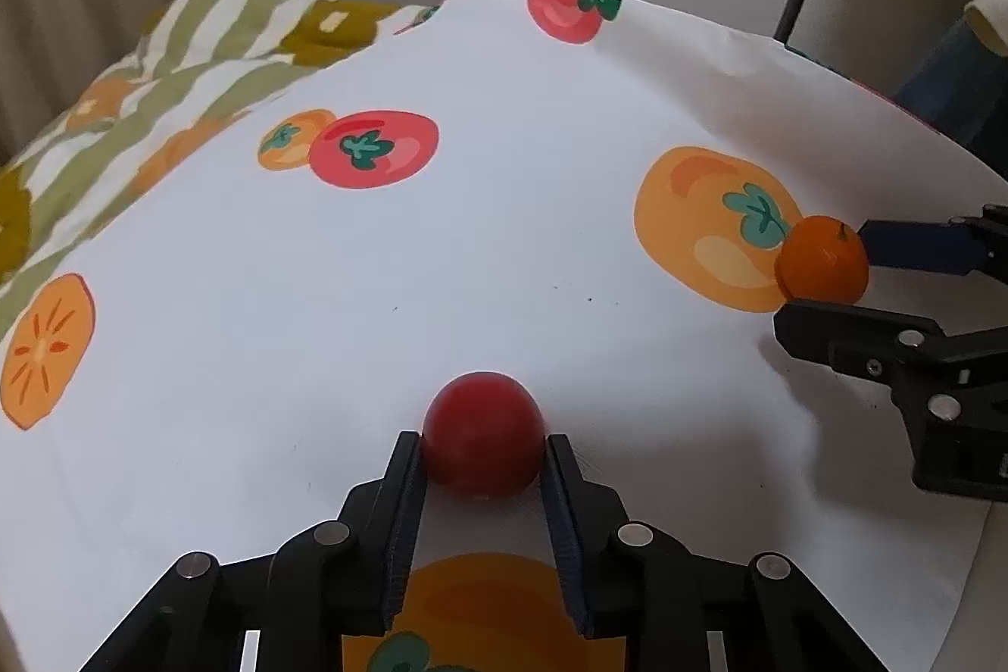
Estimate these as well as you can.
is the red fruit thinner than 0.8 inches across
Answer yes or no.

No.

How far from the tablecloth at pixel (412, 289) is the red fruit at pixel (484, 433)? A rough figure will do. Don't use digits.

Three inches.

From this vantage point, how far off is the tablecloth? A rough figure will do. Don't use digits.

Six inches.

